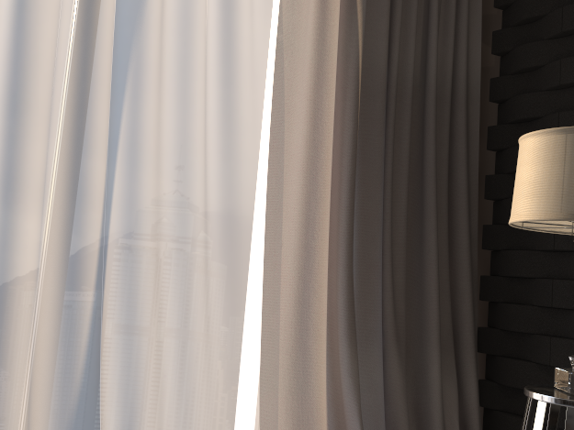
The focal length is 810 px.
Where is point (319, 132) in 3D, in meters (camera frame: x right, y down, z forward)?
(0.11, -0.29, 2.85)

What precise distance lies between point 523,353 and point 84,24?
6.25ft

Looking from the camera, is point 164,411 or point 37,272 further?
point 164,411

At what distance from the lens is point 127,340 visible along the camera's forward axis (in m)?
2.52

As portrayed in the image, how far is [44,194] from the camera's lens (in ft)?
7.81

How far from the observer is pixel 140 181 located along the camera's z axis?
2516mm

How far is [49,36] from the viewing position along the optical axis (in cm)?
232

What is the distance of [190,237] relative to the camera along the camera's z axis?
261 centimetres

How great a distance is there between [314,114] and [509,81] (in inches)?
33.5

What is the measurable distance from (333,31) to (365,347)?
1.13 metres

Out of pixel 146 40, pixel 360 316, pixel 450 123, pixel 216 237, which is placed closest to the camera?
pixel 146 40

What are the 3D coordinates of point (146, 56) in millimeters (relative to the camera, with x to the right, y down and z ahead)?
(-439, -498, 2523)

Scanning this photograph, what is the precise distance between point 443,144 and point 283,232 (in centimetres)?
82

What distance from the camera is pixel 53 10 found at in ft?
7.64

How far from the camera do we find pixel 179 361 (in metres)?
2.62

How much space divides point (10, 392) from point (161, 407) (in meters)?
0.49

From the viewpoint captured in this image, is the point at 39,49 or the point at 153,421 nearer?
the point at 39,49

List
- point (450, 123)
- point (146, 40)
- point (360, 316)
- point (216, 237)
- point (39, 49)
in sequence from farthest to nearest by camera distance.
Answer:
point (450, 123)
point (360, 316)
point (216, 237)
point (146, 40)
point (39, 49)

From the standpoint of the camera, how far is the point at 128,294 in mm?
2520

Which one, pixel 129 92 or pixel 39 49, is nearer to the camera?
pixel 39 49

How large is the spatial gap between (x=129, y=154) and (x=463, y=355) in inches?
58.1

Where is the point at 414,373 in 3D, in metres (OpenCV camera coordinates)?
(0.47, 0.59, 3.03)

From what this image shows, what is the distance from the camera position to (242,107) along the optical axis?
2.73 meters
